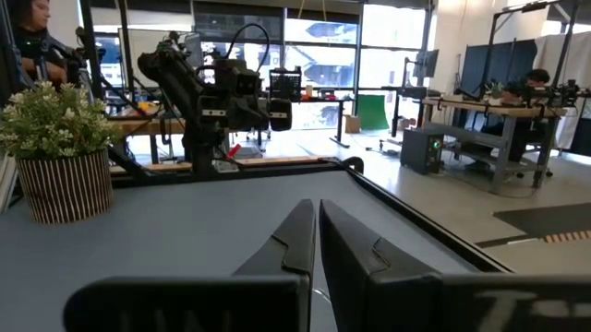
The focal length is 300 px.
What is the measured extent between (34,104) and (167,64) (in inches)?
11.41

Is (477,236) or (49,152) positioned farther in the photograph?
(477,236)

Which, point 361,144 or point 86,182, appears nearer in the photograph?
point 86,182

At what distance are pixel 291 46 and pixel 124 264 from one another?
14.966ft

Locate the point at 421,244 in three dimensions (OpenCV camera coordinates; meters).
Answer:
(0.191, 0.117, 0.450)

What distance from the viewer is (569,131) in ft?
12.043

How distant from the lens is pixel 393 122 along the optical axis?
4.545m

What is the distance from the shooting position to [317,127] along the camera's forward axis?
4.990 meters

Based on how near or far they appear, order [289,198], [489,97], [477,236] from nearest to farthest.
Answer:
[289,198]
[477,236]
[489,97]

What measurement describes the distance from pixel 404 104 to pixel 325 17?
1.751 meters

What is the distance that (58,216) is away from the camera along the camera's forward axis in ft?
1.623

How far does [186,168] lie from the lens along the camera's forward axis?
0.758 m

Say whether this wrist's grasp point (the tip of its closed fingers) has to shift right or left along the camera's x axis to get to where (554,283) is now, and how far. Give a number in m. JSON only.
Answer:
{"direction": "right", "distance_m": 0.022}

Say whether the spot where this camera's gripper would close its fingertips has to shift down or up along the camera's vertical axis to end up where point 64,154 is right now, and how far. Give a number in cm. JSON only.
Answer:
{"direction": "up", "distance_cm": 3.7}

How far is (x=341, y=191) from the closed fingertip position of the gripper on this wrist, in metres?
0.557

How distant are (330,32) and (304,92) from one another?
3.565ft

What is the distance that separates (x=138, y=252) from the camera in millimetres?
423

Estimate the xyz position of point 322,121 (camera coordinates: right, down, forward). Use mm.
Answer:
(466, -725, 4876)

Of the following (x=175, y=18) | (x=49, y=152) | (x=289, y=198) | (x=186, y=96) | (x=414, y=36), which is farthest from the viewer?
(x=414, y=36)

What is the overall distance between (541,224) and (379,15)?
12.034ft

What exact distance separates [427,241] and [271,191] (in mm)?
320

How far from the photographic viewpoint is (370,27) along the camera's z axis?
461.2 centimetres

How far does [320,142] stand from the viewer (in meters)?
4.452

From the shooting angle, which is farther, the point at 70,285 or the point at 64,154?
the point at 64,154

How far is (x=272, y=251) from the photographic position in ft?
0.226

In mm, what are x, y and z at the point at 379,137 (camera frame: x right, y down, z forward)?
(1327, -442, 4704)

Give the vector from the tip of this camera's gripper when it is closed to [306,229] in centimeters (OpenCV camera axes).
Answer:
(-0.7, -0.2, -2.9)
